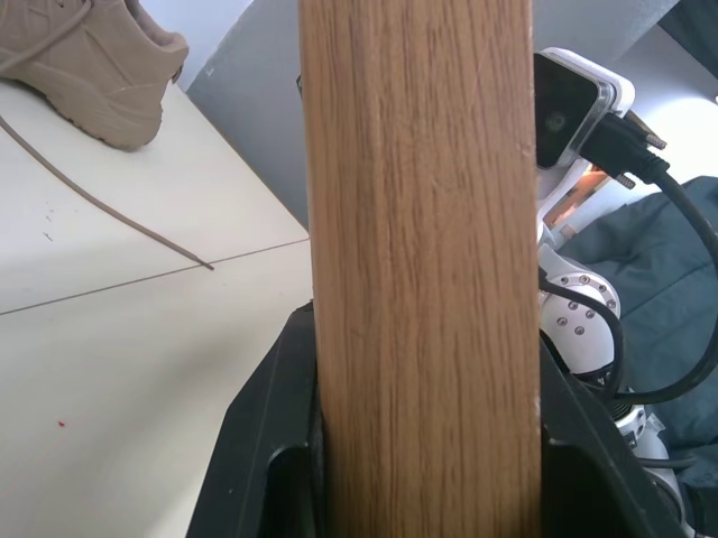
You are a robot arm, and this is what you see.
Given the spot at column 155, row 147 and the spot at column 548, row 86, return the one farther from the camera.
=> the spot at column 155, row 147
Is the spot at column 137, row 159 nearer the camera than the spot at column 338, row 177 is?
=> no
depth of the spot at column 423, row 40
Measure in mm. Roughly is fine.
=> 60 mm
